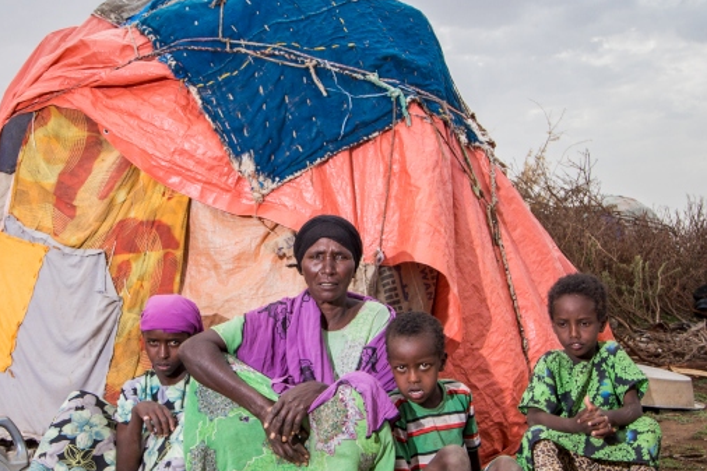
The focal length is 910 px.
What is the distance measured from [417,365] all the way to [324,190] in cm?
148

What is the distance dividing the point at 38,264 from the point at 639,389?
2844mm

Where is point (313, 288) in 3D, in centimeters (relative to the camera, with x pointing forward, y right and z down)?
(322, -14, 19)

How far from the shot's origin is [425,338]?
2918 mm

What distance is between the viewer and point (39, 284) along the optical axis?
439cm

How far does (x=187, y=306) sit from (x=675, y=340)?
544 cm

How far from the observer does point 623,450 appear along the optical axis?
3.08m

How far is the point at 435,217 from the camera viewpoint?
13.3 feet

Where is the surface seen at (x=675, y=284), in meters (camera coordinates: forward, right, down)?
(9.76, 3.24, 0.51)

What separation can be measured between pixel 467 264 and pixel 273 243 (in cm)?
90

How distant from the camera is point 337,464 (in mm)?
2820

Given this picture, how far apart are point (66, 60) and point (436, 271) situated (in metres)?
2.08

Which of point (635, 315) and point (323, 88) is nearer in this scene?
point (323, 88)

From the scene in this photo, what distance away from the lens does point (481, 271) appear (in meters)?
4.28

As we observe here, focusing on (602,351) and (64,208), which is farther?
(64,208)

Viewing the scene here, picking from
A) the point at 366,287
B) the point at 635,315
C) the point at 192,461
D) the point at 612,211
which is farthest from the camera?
the point at 612,211

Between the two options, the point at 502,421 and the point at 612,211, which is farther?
the point at 612,211

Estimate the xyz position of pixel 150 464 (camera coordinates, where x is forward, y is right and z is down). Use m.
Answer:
(3.21, -0.74, 0.83)

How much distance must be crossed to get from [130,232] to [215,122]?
0.71 meters

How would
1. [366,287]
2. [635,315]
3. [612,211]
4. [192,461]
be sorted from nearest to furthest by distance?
1. [192,461]
2. [366,287]
3. [635,315]
4. [612,211]

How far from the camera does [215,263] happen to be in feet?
14.6

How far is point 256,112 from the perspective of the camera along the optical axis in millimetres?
4328

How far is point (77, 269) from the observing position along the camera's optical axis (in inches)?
173
